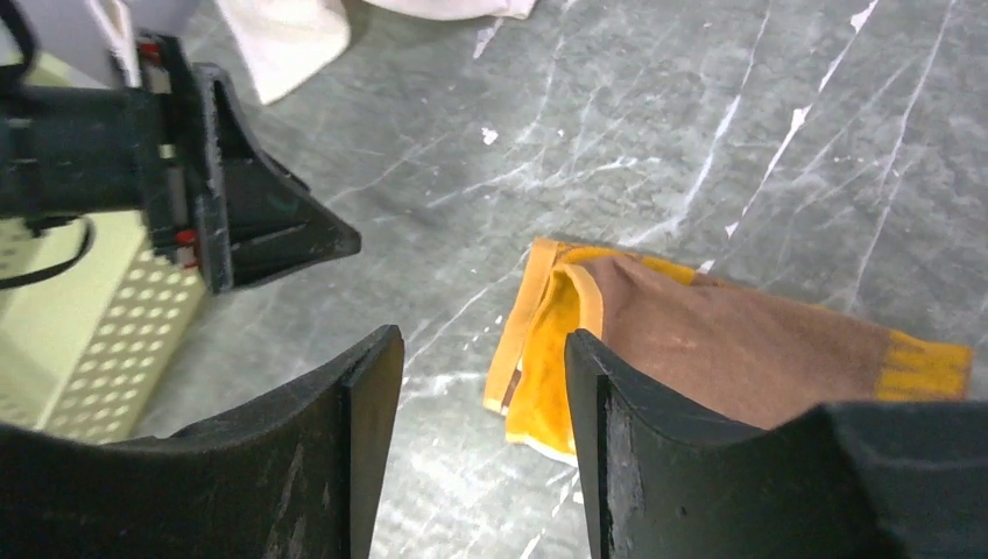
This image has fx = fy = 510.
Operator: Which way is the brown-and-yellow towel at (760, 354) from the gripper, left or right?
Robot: Right.
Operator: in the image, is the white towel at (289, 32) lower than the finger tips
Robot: No.
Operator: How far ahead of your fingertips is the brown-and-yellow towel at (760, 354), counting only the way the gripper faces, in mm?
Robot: 66 mm.
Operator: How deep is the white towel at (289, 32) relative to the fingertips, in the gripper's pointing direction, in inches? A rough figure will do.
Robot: 14 in.
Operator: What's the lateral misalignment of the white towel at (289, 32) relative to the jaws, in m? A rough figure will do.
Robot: Left 0.18 m.
